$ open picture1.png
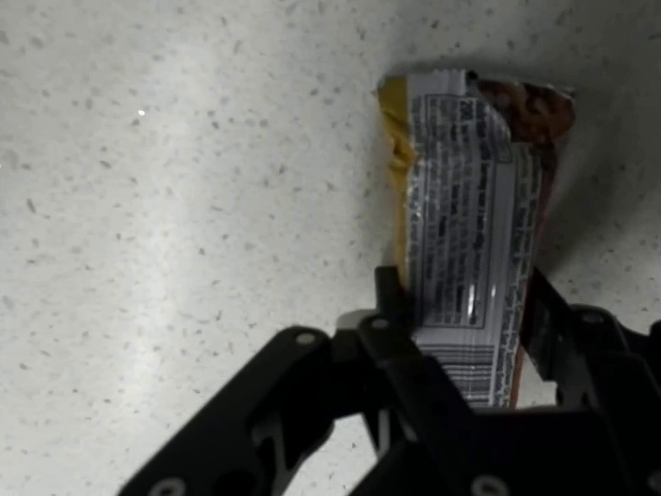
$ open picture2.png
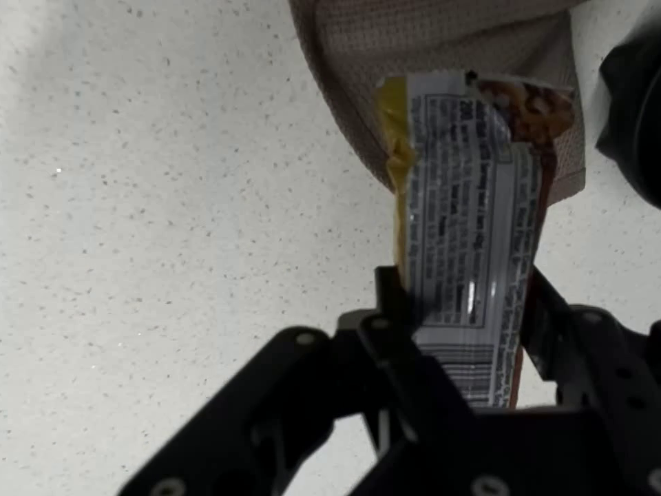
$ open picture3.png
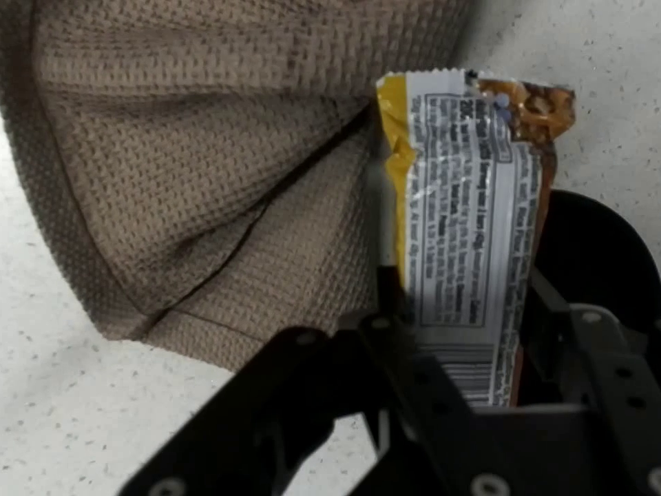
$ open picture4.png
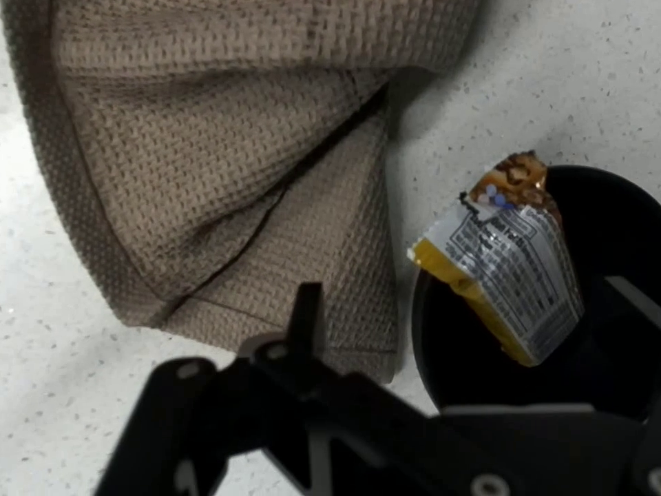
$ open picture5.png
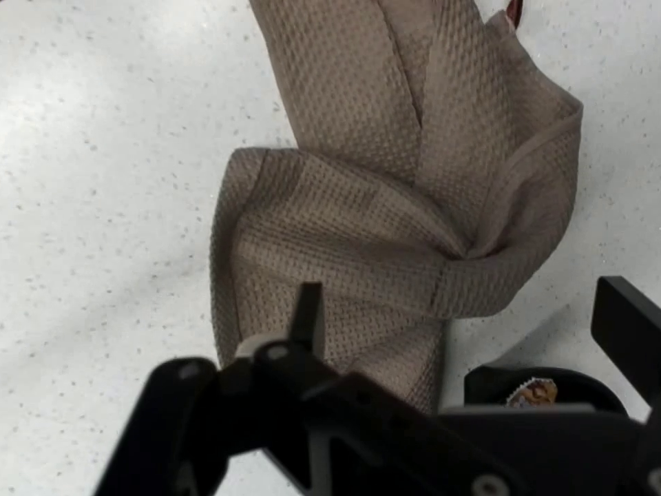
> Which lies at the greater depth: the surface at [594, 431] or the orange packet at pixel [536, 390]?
The orange packet at pixel [536, 390], by depth.
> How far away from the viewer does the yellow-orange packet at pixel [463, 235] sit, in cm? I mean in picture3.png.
Approximately 13.3 cm.
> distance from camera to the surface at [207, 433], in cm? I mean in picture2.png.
Close to 9.1 cm.
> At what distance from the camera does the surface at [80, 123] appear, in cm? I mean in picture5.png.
27.4 cm from the camera.
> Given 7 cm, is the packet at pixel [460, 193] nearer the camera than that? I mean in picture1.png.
No
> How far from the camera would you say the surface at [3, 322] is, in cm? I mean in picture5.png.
28.5 cm.
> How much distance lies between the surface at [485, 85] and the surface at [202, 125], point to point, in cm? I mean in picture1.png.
I'd say 8.4 cm.
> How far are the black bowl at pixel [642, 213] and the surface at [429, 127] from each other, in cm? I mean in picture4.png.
~10.1 cm
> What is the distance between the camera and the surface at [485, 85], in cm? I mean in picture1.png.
Roughly 13.8 cm from the viewpoint.
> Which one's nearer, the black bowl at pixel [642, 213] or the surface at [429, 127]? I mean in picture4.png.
Closer: the black bowl at pixel [642, 213]
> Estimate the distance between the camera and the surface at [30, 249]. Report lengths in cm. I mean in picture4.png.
It's 22.6 cm away.
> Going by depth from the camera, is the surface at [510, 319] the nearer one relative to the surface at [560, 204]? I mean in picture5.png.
No
